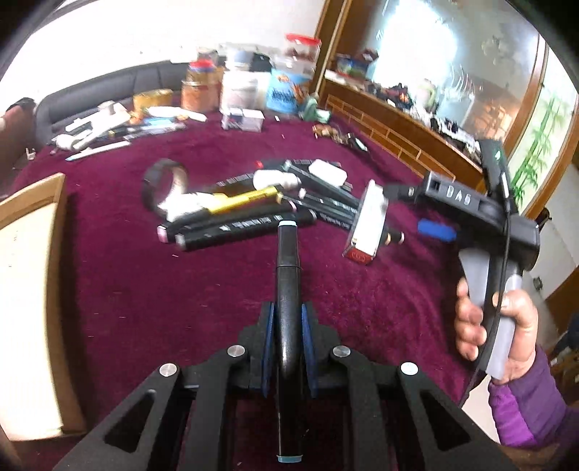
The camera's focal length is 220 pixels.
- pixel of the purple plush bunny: not in this picture
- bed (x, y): not in the image
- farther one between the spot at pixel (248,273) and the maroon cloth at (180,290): the spot at pixel (248,273)
